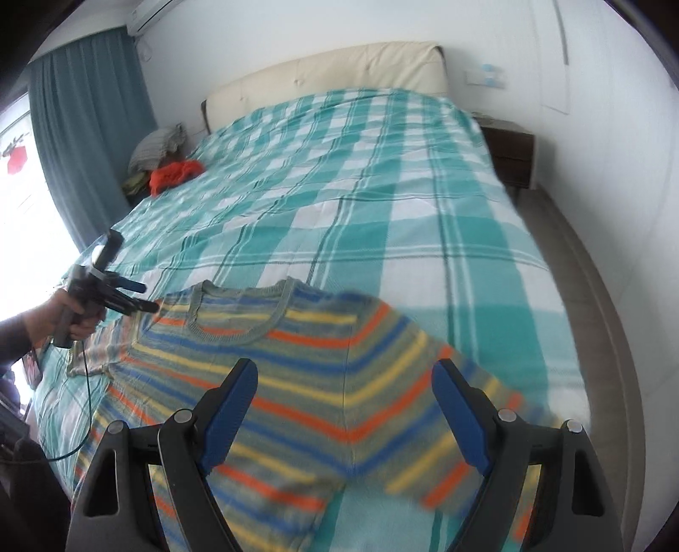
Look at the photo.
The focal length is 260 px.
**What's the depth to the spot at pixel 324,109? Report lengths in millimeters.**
1082 mm or so.

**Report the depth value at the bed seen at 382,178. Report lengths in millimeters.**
I'd say 534 mm.

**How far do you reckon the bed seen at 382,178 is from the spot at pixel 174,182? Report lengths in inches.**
About 47.5 in apart.

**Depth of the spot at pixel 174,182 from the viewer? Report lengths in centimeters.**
It's roughly 111.6 cm from the lens.

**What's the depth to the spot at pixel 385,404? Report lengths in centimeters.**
Estimated at 19.9 cm.

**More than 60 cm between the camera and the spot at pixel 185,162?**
Yes

